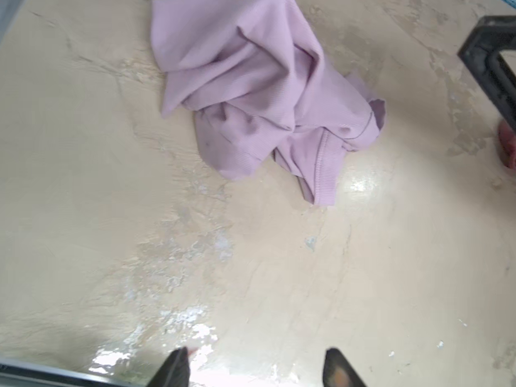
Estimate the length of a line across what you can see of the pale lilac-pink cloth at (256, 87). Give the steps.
Actual size: about 15.2 cm
Edge pixels: (197, 140), (315, 36)
Size in the image = sqrt((315 - 197)^2 + (140 - 36)^2) = 157 px
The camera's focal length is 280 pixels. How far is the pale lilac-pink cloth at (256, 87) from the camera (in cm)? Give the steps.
Distance from the camera = focal length * actual size / size in the image = 280 * 15.2 / 157 = 27.1 cm
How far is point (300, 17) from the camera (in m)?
0.225
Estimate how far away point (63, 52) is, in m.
0.293
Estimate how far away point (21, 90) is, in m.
0.277
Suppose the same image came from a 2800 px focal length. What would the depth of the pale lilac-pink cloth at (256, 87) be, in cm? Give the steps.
Distance from the camera = focal length * actual size / size in the image = 2800 * 15.2 / 157 = 271.1 cm
